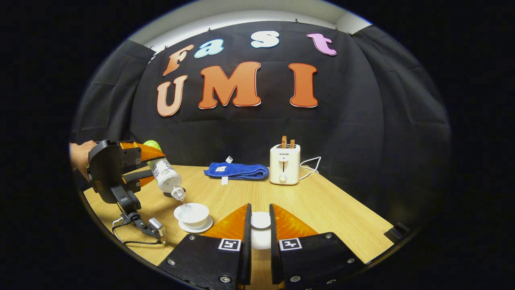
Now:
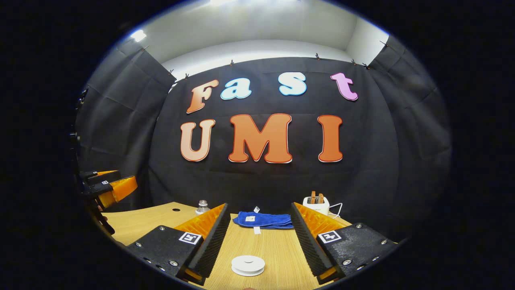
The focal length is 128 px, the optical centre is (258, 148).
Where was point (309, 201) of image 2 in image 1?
[279, 146]
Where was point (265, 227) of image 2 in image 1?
[233, 177]
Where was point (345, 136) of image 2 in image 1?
[320, 84]
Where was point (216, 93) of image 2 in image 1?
[190, 54]
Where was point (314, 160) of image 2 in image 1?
[285, 105]
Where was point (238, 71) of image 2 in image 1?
[213, 35]
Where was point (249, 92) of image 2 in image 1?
[221, 48]
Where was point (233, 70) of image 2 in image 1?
[209, 35]
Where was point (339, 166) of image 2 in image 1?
[315, 114]
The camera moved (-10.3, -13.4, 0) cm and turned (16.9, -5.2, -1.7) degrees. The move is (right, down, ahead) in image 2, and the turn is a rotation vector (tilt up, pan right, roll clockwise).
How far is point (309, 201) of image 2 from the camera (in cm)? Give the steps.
In image 1: (279, 146)
Lens distortion: too large to triangulate
Estimated depth ~ 54.4 cm
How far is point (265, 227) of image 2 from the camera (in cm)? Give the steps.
In image 1: (233, 177)
Lens distortion: too large to triangulate
Estimated depth ~ 52.1 cm
